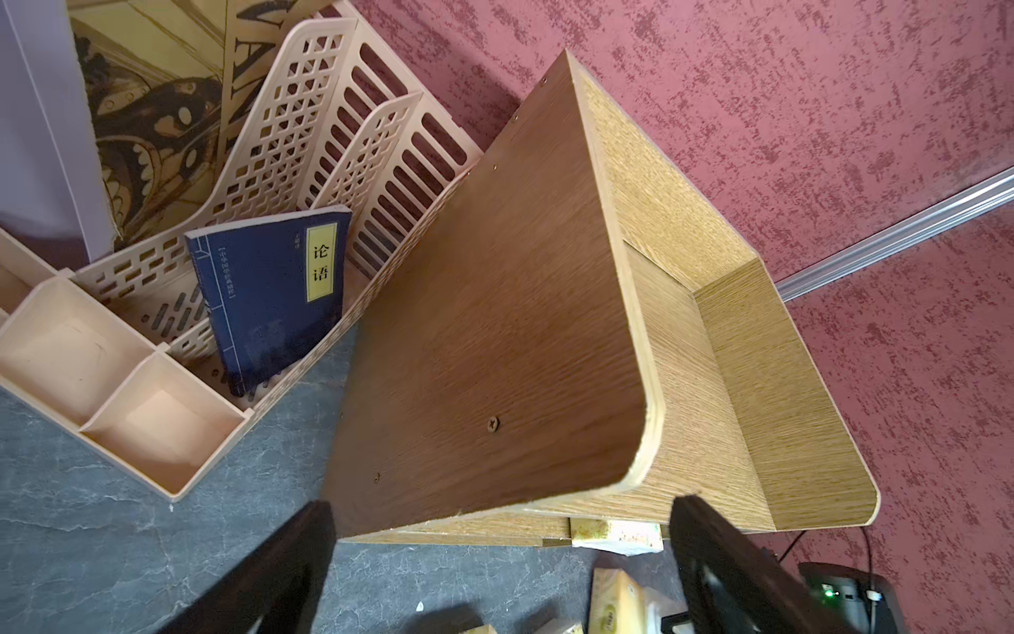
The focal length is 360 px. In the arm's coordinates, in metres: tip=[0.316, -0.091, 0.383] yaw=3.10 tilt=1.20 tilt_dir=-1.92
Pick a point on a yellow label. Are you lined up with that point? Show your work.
Yellow label: at (322, 271)
Where the gripper would land, going straight down: (256, 568)
Error right in the image ≈ -0.042 m, ignoring height (the point only appears right of the landing spot because of the viewpoint)
Error up in the image ≈ 0.243 m
Image right, in the arm's axes = (cos(yaw), sin(yaw)) = (cos(3.10), sin(3.10)) = (-0.999, 0.042)
Image up, in the arm's axes = (-sin(yaw), cos(yaw)) = (-0.042, -0.999)
Move = error right * image right + error up * image up = -0.042 * (-0.999, 0.042) + 0.243 * (-0.042, -0.999) = (0.032, -0.245) m
Goal = tip + move = (0.316, -0.091) + (0.032, -0.245) = (0.348, -0.336) m
Distance to move = sqrt(0.032^2 + (-0.245)^2) = 0.247 m
Lined up (within 0.02 m)? 0.247 >= 0.02, so no
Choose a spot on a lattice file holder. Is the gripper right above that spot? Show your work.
Lattice file holder: at (114, 335)
Where the gripper would land, going straight down: (256, 568)
Error right in the image ≈ -0.166 m
Error up in the image ≈ 0.145 m
Image right, in the arm's axes = (cos(yaw), sin(yaw)) = (cos(3.10), sin(3.10)) = (-0.999, 0.042)
Image up, in the arm's axes = (-sin(yaw), cos(yaw)) = (-0.042, -0.999)
Move = error right * image right + error up * image up = -0.166 * (-0.999, 0.042) + 0.145 * (-0.042, -0.999) = (0.160, -0.152) m
Goal = tip + move = (0.316, -0.091) + (0.160, -0.152) = (0.476, -0.243) m
Distance to move = sqrt(0.160^2 + (-0.152)^2) = 0.221 m
Lined up (within 0.02 m)? 0.221 >= 0.02, so no
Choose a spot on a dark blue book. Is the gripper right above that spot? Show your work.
Dark blue book: at (269, 265)
Where the gripper would land, going straight down: (256, 568)
Error right in the image ≈ -0.086 m, ignoring height (the point only appears right of the landing spot because of the viewpoint)
Error up in the image ≈ 0.211 m
Image right, in the arm's axes = (cos(yaw), sin(yaw)) = (cos(3.10), sin(3.10)) = (-0.999, 0.042)
Image up, in the arm's axes = (-sin(yaw), cos(yaw)) = (-0.042, -0.999)
Move = error right * image right + error up * image up = -0.086 * (-0.999, 0.042) + 0.211 * (-0.042, -0.999) = (0.077, -0.214) m
Goal = tip + move = (0.316, -0.091) + (0.077, -0.214) = (0.393, -0.305) m
Distance to move = sqrt(0.077^2 + (-0.214)^2) = 0.227 m
Lined up (within 0.02 m)? 0.227 >= 0.02, so no
